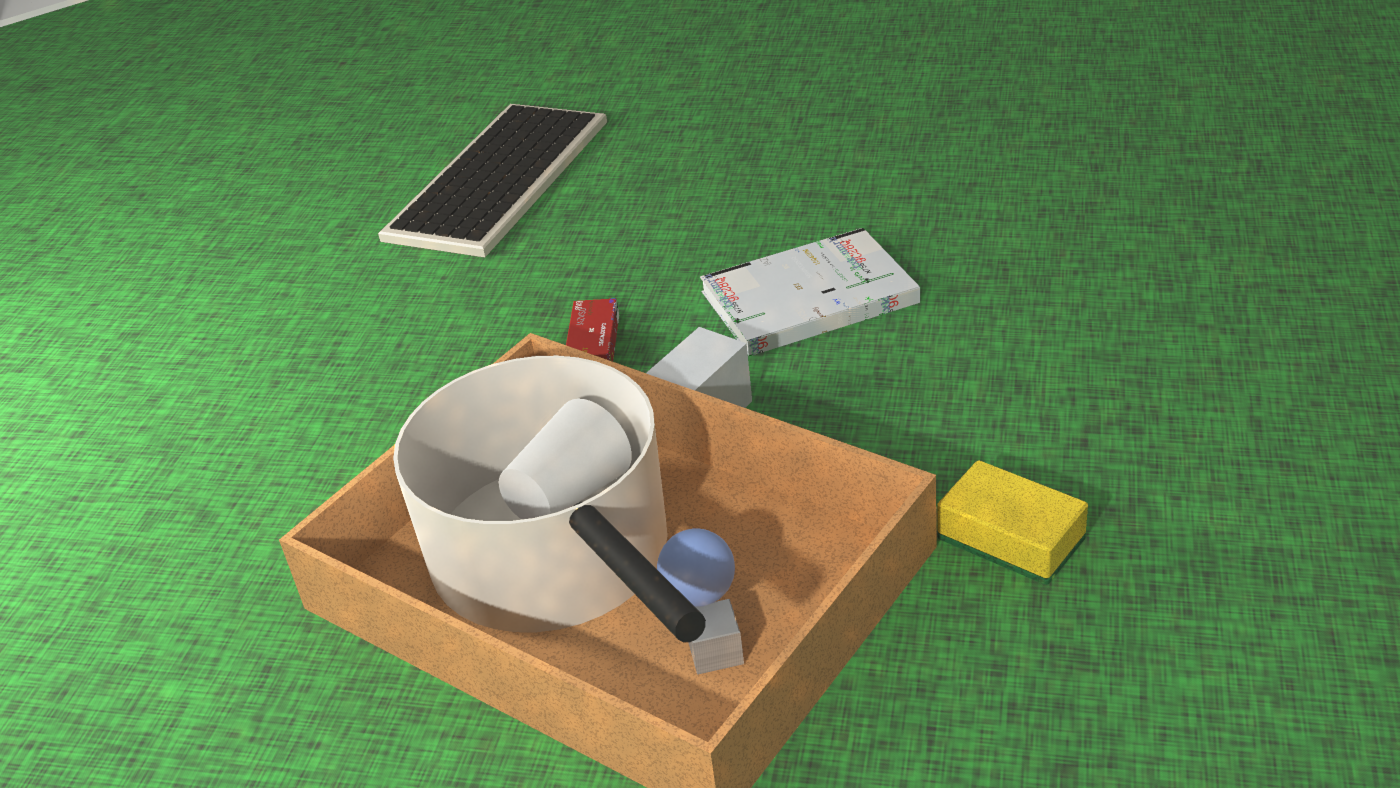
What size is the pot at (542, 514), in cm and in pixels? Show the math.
Physical size ≈ 18.7 cm
Edge pixels: (420, 545), (661, 485)
Size in pixels = √((661 - 420)² + (545 - 485)²) = 248 px
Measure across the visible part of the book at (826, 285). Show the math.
Physical size ≈ 18.3 cm
Edge pixels: (721, 317), (897, 264)
Size in pixels = √((897 - 721)² + (317 - 264)²) = 184 px
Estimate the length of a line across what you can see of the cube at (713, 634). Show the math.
Physical size ≈ 4.7 cm
Edge pixels: (706, 605), (721, 668)
Size in pixels = √((721 - 706)² + (668 - 605)²) = 65 px
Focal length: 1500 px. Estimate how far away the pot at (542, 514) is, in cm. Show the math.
Distance from the camera = focal length × physical size / size in pixels = 1500 × 18.7 / 248 = 113.1 cm
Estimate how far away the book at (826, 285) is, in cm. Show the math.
Distance from the camera = focal length × physical size / size in pixels = 1500 × 18.3 / 184 = 149.2 cm
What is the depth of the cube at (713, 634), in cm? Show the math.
Distance from the camera = focal length × physical size / size in pixels = 1500 × 4.7 / 65 = 108.5 cm
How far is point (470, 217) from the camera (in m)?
1.612
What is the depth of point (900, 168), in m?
1.635
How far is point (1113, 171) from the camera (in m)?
1.586
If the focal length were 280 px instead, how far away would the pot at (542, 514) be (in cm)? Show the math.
Distance from the camera = focal length × physical size / size in pixels = 280 × 18.7 / 248 = 21.1 cm
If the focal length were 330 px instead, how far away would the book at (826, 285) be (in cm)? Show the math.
Distance from the camera = focal length × physical size / size in pixels = 330 × 18.3 / 184 = 32.8 cm
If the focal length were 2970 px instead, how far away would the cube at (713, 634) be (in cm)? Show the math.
Distance from the camera = focal length × physical size / size in pixels = 2970 × 4.7 / 65 = 214.8 cm
